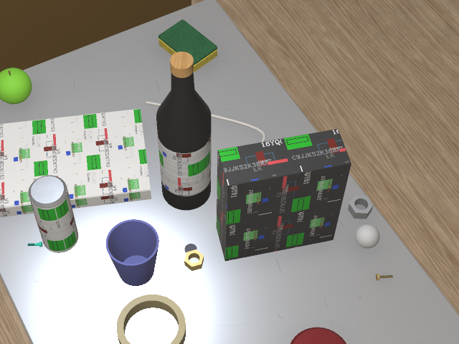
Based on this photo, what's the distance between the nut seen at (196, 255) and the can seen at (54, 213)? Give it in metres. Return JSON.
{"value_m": 0.22}

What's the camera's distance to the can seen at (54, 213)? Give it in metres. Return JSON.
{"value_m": 1.20}

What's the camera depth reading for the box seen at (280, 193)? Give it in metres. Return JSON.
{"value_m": 1.17}

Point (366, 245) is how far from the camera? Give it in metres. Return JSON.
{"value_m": 1.29}

